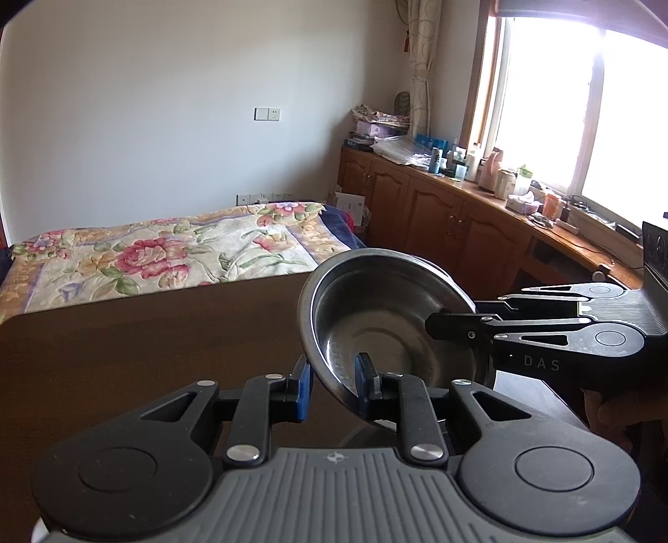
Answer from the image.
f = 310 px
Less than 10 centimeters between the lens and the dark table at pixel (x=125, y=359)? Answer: no
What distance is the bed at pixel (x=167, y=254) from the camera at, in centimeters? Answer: 95.7 centimeters
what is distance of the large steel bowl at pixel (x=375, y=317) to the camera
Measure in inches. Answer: 8.2 inches
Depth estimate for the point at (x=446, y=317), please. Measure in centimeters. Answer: 19.1 centimeters
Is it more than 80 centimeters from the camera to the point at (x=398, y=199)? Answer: yes
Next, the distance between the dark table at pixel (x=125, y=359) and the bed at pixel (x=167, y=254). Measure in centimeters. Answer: 80.8 centimeters
